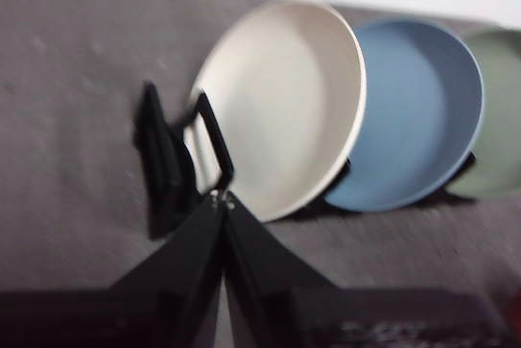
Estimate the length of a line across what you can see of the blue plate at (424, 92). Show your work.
Actual size ≈ 18.1 cm
Edges: (394, 208), (428, 23)
Apparent size = sqrt((428 - 394)^2 + (208 - 23)^2) = 188 px
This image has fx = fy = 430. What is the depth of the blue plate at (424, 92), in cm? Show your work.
Distance = focal length * actual size / apparent size = 430 * 18.1 / 188 = 41.4 cm
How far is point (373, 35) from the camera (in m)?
0.466
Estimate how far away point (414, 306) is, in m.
0.055
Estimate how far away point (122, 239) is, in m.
0.376
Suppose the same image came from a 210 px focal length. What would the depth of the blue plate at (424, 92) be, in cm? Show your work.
Distance = focal length * actual size / apparent size = 210 * 18.1 / 188 = 20.2 cm
